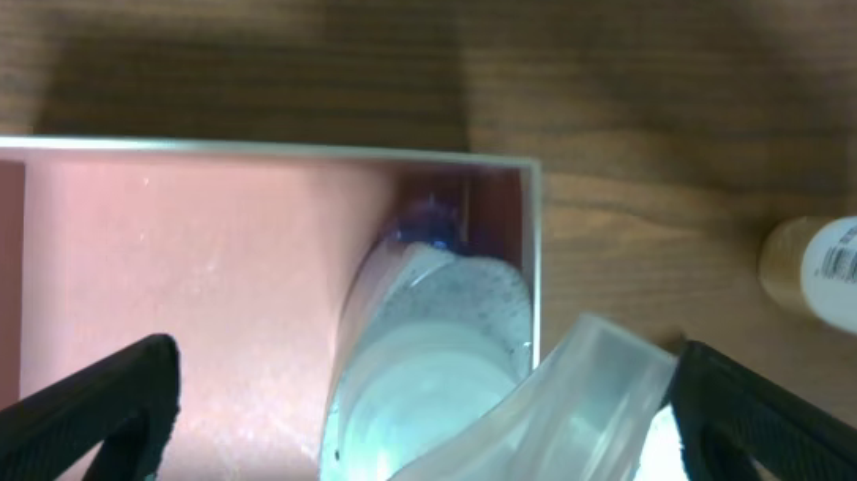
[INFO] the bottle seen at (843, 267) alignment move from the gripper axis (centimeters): right: 16.5 and down: 3.8
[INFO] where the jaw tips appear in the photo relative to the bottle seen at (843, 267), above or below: below
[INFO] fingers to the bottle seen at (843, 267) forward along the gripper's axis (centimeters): 10.0
